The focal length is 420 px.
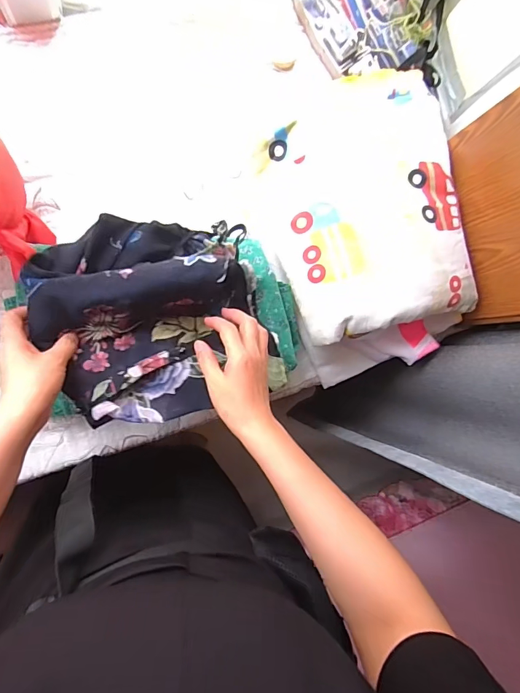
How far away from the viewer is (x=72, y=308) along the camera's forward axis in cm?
44.0

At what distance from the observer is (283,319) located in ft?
1.96

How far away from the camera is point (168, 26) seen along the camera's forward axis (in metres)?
0.63

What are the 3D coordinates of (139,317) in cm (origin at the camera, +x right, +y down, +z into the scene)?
(-14.1, -3.4, 49.0)

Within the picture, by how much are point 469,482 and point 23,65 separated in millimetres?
785

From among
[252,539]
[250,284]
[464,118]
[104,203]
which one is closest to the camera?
[252,539]

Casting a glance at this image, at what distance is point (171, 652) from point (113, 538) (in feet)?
0.71

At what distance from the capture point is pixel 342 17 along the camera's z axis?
2.113ft

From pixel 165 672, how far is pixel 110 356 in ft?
1.12

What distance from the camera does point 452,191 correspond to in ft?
2.08

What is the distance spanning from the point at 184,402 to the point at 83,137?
1.386 feet

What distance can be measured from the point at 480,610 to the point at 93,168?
1.60 meters

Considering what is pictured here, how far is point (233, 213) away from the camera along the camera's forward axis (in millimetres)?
628

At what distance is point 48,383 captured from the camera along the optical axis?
410 millimetres

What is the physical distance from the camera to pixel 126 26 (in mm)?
610

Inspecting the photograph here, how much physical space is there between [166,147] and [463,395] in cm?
58.7

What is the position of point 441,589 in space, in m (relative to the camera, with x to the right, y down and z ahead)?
(0.593, 0.793, 1.361)

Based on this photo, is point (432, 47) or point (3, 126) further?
point (432, 47)

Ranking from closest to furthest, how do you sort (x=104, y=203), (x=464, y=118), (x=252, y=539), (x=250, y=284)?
(x=252, y=539) → (x=250, y=284) → (x=104, y=203) → (x=464, y=118)

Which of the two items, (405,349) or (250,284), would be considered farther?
(405,349)

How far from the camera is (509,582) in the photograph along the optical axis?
4.163 feet

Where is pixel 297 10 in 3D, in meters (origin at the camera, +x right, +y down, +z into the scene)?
(0.059, -0.526, 0.651)
